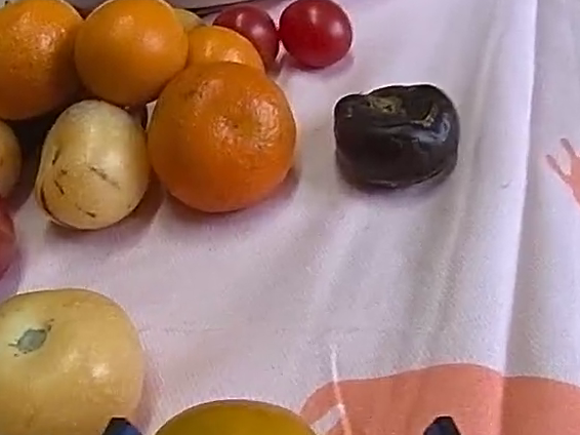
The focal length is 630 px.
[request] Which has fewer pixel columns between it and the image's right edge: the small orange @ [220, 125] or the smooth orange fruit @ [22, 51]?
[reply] the small orange
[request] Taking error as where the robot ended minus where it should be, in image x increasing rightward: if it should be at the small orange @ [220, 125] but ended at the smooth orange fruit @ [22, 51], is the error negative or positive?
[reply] negative
